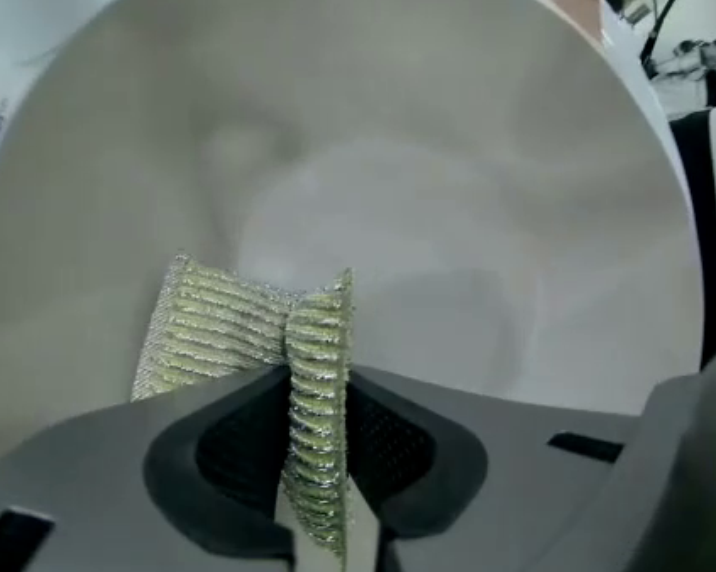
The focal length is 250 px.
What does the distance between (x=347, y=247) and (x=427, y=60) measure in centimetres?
10.8

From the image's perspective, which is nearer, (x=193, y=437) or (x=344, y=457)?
(x=193, y=437)

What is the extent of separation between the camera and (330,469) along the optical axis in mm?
98

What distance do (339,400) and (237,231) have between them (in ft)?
0.302

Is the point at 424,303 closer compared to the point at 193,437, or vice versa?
the point at 193,437

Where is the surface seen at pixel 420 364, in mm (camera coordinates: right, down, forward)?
(33, 41, 133)

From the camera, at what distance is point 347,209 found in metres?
0.129

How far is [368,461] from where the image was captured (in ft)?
0.308

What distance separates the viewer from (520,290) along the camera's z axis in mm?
144

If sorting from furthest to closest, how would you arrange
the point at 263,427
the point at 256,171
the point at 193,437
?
1. the point at 256,171
2. the point at 263,427
3. the point at 193,437

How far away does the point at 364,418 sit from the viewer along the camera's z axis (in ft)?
0.303

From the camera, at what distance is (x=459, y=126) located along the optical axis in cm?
12.6

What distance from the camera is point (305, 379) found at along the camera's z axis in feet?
0.329

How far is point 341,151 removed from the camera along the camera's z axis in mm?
125

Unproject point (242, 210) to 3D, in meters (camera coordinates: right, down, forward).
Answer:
(-0.058, -0.038, 0.116)

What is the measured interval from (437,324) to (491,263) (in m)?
0.047

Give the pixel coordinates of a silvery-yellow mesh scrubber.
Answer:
(237, 332)

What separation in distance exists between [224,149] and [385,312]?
115 millimetres
